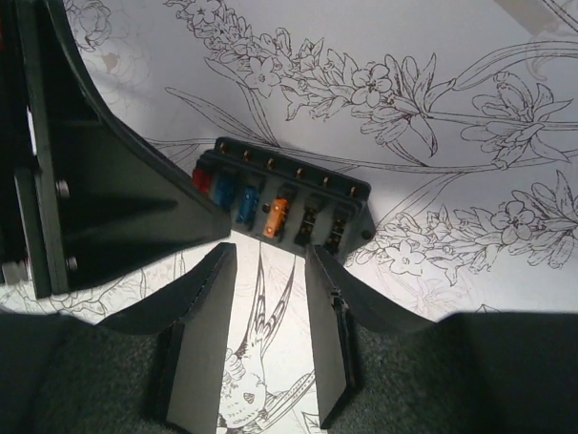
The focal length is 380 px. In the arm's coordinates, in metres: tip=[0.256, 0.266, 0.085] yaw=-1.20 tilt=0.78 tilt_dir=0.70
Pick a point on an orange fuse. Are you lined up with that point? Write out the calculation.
Orange fuse: at (278, 210)
Spot straight below the gripper: (296, 226)
Offset right in the image ≈ -0.008 m
Offset up in the image ≈ 0.011 m
Image right, in the arm's axes = (cos(yaw), sin(yaw)) = (cos(-1.20), sin(-1.20)) = (0.362, -0.932)
Image up, in the arm's axes = (-sin(yaw), cos(yaw)) = (0.932, 0.362)
Move = offset right × image right + offset up × image up = -0.008 × (0.362, -0.932) + 0.011 × (0.932, 0.362) = (0.007, 0.011) m
New position = tip + move = (0.256, 0.266) + (0.007, 0.011) = (0.263, 0.277) m
Distance to move = √(0.007² + 0.011²) = 0.013 m
Lined up (within 0.02 m)? 0.013 < 0.02, so yes
